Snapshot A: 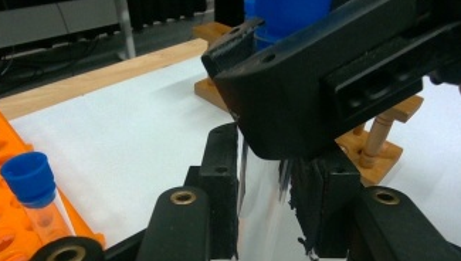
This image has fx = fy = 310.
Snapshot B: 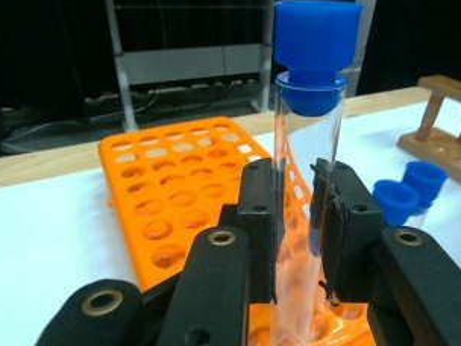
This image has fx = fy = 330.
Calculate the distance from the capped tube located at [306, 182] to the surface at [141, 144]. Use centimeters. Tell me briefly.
approx 23.9 cm
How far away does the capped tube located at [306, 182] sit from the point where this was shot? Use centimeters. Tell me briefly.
Roughly 6.6 cm.
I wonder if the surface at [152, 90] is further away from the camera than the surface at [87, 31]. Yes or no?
yes
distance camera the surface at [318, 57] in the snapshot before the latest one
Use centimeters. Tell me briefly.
5.9 cm.
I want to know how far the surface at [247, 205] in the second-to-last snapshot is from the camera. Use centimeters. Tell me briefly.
It's roughly 8.7 cm from the lens.
